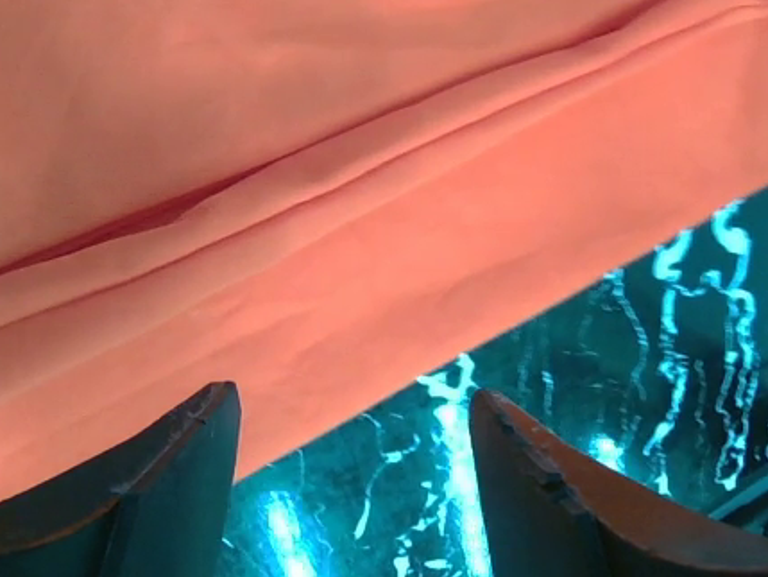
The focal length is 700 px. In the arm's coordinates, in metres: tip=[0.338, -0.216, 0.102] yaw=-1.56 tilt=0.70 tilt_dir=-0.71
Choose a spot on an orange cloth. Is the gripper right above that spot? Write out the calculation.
Orange cloth: at (138, 138)
Going straight down, the gripper lands at: (230, 292)
Offset right in the picture ≈ -0.023 m
Offset up in the picture ≈ 0.047 m
Picture right, in the arm's axes = (cos(yaw), sin(yaw)) = (cos(-1.56), sin(-1.56)) = (0.011, -1.000)
Picture up, in the arm's axes = (-sin(yaw), cos(yaw)) = (1.000, 0.011)
Move = offset right × picture right + offset up × picture up = -0.023 × (0.011, -1.000) + 0.047 × (1.000, 0.011) = (0.047, 0.024) m
Target = tip + move = (0.338, -0.216) + (0.047, 0.024) = (0.385, -0.192) m
Length of the move = √(0.047² + 0.024²) = 0.053 m
Lined up (within 0.02 m)? 0.053 ≥ 0.02, so no
